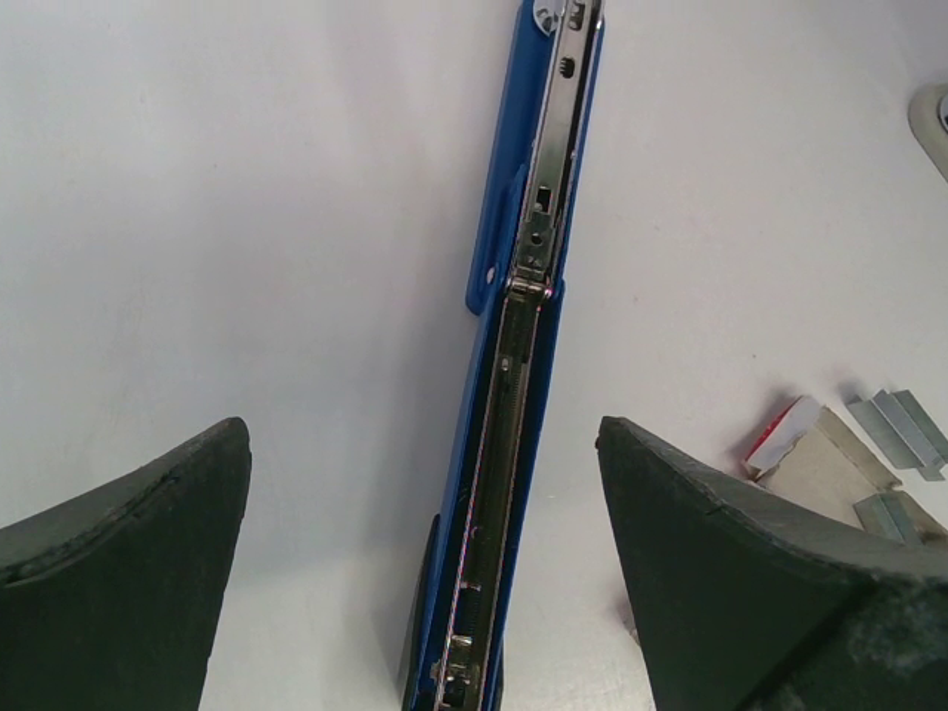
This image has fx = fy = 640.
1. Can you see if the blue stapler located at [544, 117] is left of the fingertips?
no
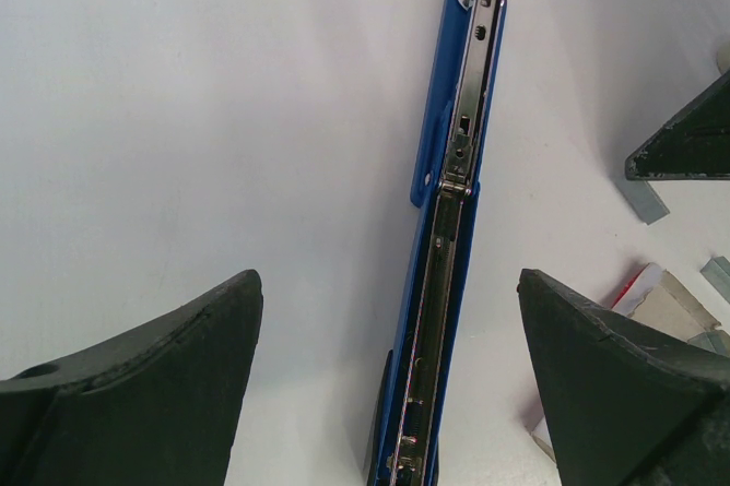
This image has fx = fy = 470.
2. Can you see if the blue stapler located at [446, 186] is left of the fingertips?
no
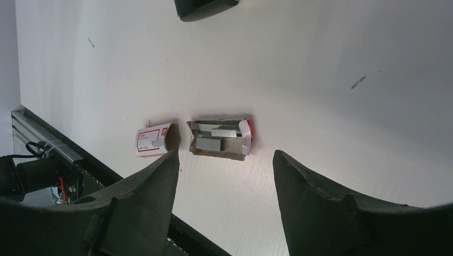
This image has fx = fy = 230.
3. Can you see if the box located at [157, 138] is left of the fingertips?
yes
